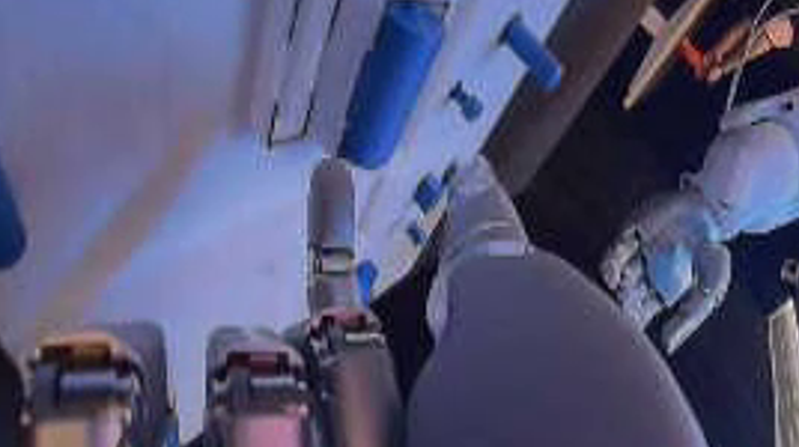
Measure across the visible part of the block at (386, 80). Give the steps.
True span ≈ 2.3 cm
Opposite edges: (362, 71), (418, 92)
Span in pixels = √((418 − 362)² + (92 − 71)²) = 60 px
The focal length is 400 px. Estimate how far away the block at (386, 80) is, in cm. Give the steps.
Depth = focal length × true span ÷ span in pixels = 400 × 2.3 ÷ 60 = 15.3 cm
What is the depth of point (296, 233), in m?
0.232
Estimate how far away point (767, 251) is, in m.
1.926
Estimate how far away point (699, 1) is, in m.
1.099
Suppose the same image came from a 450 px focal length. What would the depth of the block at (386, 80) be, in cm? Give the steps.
Depth = focal length × true span ÷ span in pixels = 450 × 2.3 ÷ 60 = 17.2 cm
